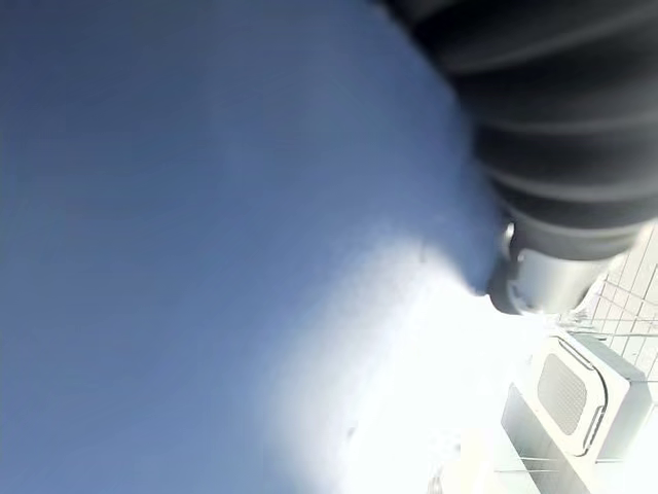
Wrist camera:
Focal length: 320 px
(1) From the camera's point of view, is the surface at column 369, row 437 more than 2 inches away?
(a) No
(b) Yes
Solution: (b) Yes
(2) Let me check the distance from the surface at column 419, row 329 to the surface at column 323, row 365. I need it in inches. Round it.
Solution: 1 inch
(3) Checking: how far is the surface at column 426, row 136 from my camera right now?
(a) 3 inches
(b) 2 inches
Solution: (a) 3 inches
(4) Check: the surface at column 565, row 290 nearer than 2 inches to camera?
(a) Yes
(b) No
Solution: (b) No
